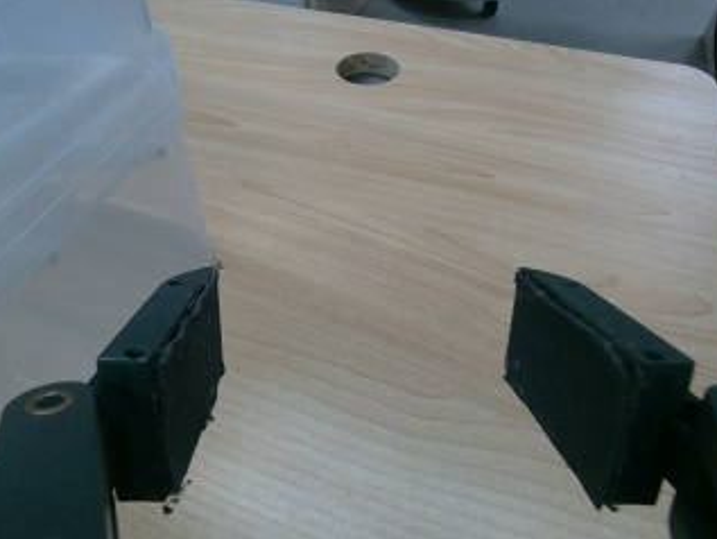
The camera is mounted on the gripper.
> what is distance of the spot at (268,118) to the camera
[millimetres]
345 millimetres
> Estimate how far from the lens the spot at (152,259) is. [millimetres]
219 millimetres
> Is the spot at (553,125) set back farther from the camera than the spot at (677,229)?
yes
